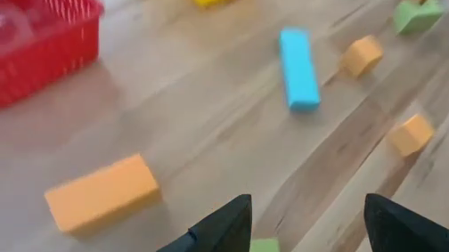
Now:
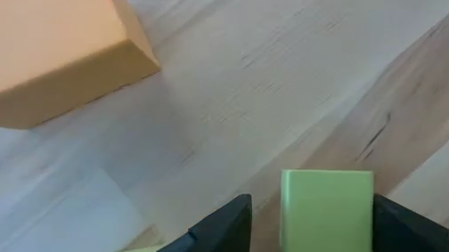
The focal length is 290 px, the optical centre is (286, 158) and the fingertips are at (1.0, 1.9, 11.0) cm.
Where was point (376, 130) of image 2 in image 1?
[280, 217]
